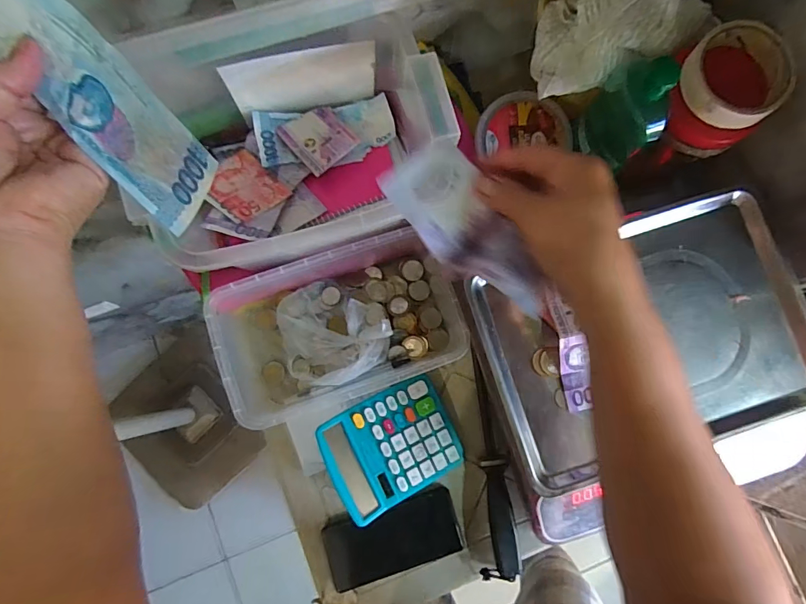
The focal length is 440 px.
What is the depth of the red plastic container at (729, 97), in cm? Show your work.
Edge pixels: (778, 35), (669, 145)
Actual size ≈ 14.6 cm
Size in pixels = √((778 − 669)² + (145 − 35)²) = 155 px
Distance = focal length × actual size ÷ size in pixels = 440 × 14.6 ÷ 155 = 41.4 cm
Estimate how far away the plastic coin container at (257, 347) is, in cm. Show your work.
Edge pixels: (217, 367), (450, 284)
Actual size ≈ 28.5 cm
Size in pixels = √((450 − 217)² + (367 − 284)²) = 247 px
Distance = focal length × actual size ÷ size in pixels = 440 × 28.5 ÷ 247 = 50.8 cm
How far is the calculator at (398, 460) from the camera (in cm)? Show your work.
Edge pixels: (331, 482), (449, 416)
Actual size ≈ 15.2 cm
Size in pixels = √((449 − 331)² + (482 − 416)²) = 135 px
Distance = focal length × actual size ÷ size in pixels = 440 × 15.2 ÷ 135 = 49.5 cm
